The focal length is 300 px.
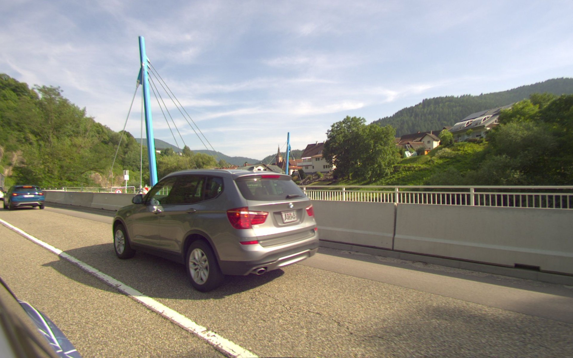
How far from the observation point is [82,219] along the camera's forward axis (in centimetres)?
1388

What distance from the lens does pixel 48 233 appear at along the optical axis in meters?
9.58

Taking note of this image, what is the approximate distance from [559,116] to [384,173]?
108 feet

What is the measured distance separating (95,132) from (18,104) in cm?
1270

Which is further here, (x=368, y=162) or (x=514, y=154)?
(x=368, y=162)

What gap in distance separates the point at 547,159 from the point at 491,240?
5055 cm

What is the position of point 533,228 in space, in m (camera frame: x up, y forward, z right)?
(-0.74, 4.44, 3.75)

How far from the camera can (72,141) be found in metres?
40.3

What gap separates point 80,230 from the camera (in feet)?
33.5

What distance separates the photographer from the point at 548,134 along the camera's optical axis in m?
38.1

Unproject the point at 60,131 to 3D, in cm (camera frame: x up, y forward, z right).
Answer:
(707, 4622, -3446)

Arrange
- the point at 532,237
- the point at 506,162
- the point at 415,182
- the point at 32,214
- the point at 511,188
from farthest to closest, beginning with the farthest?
the point at 415,182 → the point at 506,162 → the point at 32,214 → the point at 511,188 → the point at 532,237

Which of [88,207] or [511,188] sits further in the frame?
[88,207]

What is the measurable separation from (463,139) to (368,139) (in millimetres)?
29123

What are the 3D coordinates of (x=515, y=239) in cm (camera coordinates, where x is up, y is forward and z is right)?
(-91, 455, 356)

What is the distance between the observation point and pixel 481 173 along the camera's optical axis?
38989 millimetres

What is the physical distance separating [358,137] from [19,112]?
61.2 meters

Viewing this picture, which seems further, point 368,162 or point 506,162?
point 368,162

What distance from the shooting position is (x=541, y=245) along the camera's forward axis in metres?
4.37

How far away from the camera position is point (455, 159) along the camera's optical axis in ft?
218

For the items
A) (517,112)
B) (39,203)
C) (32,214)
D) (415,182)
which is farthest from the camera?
(415,182)

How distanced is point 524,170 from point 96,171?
2406 inches

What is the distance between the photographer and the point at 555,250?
13.8ft
